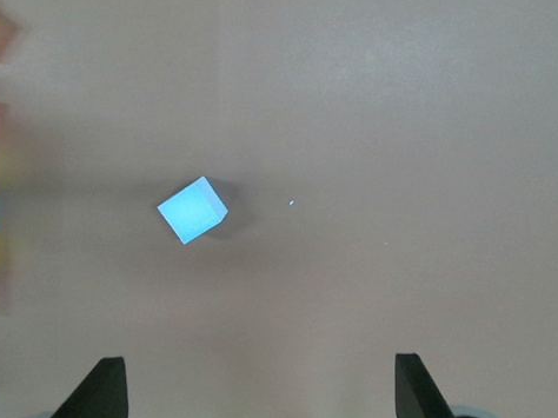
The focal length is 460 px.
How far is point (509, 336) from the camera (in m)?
0.67
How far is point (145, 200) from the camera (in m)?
0.64
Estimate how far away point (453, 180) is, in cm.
62.6
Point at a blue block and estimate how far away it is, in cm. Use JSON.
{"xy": [196, 210], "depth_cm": 58.2}
